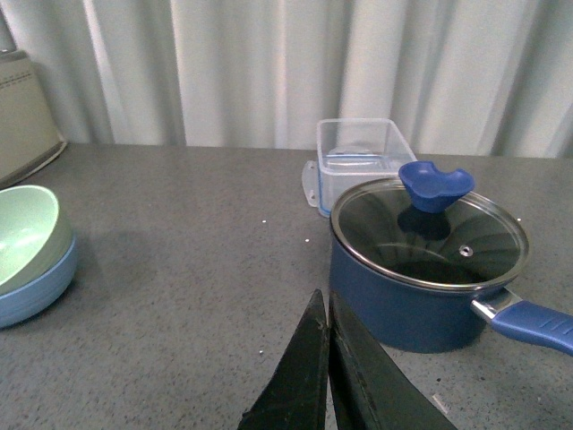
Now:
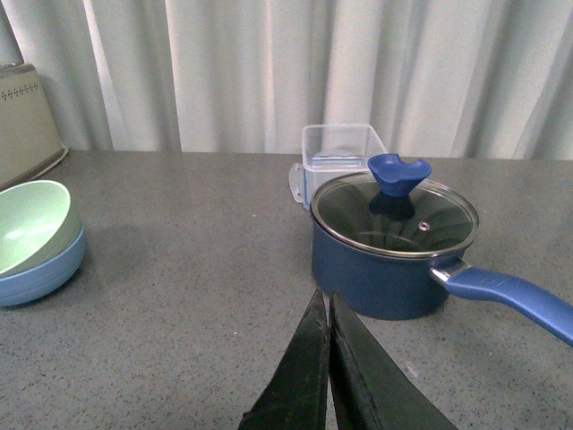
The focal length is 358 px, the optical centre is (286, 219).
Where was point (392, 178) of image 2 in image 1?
[428, 193]
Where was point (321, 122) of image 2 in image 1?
[337, 115]
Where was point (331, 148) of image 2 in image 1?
[347, 144]
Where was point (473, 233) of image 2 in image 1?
[521, 261]
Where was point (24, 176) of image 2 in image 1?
[20, 172]
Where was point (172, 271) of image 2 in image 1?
[174, 287]
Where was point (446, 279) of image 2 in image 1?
[492, 317]
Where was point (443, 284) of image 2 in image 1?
[487, 319]
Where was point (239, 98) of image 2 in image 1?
[248, 89]
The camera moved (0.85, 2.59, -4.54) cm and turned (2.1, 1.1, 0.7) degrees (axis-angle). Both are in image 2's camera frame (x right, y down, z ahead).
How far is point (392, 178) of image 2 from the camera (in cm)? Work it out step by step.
Same point in image 1: (428, 193)
Lens distortion: small
Without the rotation = (428, 193) rotated by (-2.1, -1.1, -0.7) degrees = (420, 205)
Shift in x = 420 - 392 = 28 px
Pixels from centre = 420 - 286 = 134 px
Depth = (focal length × move right - pixels from centre × move ahead) / shift = (358 × 0.85 - 134 × (-4.54)) / 28 = (304.3 - (-608.36)) / 28 = 912.66 / 28 = 32.6 cm
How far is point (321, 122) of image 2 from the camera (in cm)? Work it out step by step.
Same point in image 1: (337, 115)
Lens distortion: small
Without the rotation = (337, 115) rotated by (-2.1, -1.1, -0.7) degrees = (328, 129)
Shift in x = 328 - 321 = 7 px, too small to triangulate
Depth by eye ≈ 72.2 cm
